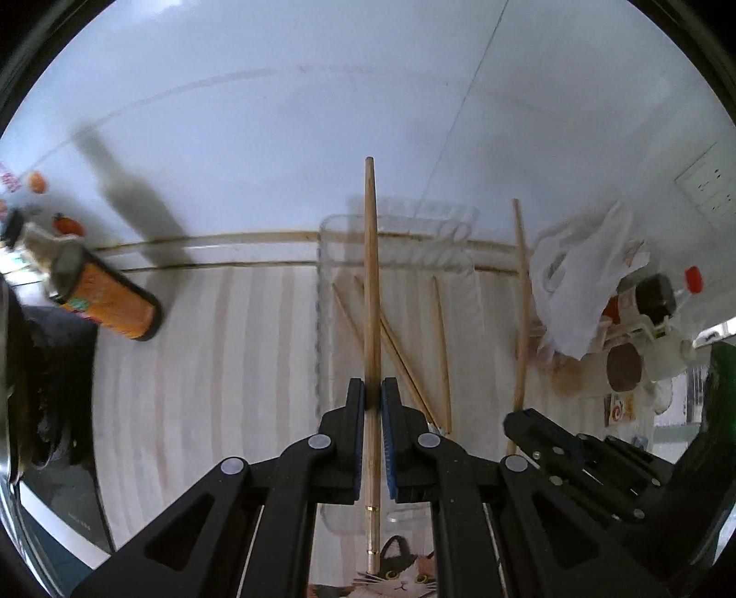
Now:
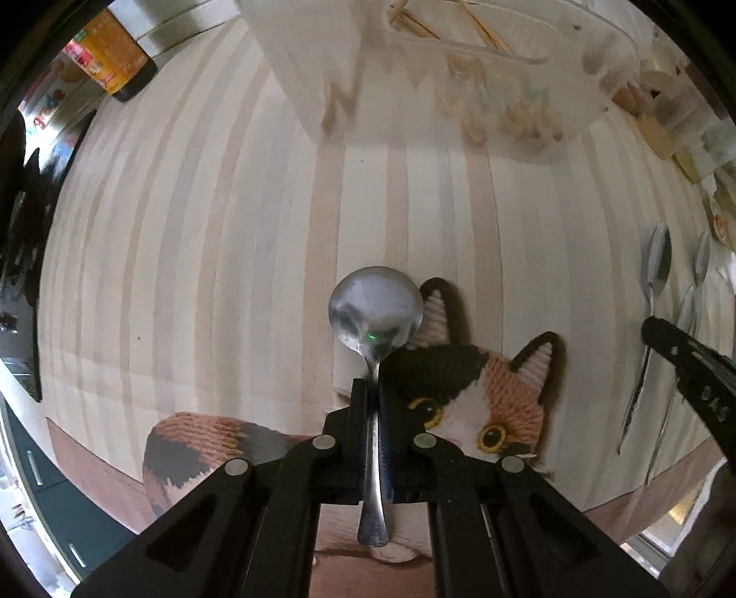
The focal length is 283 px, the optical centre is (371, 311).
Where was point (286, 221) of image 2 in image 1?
hidden
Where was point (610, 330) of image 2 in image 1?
hidden
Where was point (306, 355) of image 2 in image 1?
[347, 544]
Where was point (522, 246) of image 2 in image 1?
hidden
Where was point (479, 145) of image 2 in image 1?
hidden
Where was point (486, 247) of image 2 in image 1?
hidden
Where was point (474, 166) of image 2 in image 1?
hidden
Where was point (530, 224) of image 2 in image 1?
hidden
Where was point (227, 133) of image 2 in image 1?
[277, 427]
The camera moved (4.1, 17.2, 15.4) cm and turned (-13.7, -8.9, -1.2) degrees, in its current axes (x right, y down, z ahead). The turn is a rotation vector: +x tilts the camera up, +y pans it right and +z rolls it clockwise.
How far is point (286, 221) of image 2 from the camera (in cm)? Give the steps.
Same point in image 1: hidden, so can't triangulate
Estimated depth ≈ 13.9 cm
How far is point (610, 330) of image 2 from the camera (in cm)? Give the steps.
Same point in image 1: hidden, so can't triangulate
Estimated depth ≈ 13.0 cm
